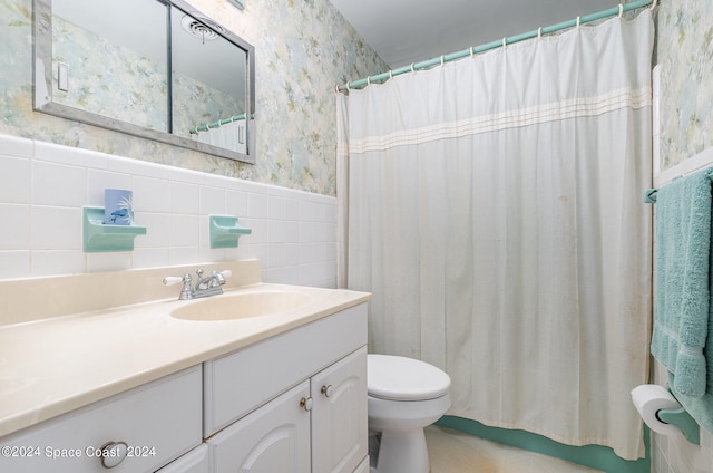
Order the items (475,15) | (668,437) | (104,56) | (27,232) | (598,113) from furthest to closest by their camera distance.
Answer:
(475,15)
(598,113)
(668,437)
(104,56)
(27,232)

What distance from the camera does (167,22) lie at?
1.08 meters

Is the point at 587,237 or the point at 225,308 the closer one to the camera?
the point at 225,308

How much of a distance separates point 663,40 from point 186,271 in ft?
6.30

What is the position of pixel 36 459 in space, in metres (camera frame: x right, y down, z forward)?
(-0.38, 0.26, 0.38)

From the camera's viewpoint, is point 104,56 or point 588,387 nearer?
point 104,56

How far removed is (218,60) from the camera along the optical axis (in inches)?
49.0

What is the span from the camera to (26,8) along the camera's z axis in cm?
79

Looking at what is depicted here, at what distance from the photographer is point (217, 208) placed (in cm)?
120

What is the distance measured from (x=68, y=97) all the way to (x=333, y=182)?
1.24 meters

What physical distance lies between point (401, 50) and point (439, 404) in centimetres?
218

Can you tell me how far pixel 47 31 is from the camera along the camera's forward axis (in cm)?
81

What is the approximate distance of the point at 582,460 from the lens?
1.43 metres

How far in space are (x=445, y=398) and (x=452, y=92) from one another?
1416mm

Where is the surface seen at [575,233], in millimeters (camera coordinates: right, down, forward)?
(935, -12, 1376)

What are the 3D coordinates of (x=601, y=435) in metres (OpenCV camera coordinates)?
(1.03, 0.84, 1.36)

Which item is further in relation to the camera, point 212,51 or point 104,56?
point 212,51

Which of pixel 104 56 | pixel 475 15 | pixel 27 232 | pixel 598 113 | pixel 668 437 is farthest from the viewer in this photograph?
pixel 475 15

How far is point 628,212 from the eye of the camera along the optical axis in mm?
1271

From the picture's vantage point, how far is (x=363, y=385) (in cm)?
109

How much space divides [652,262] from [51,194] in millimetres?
1992

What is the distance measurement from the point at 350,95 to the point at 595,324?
5.51 feet

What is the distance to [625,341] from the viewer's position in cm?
128
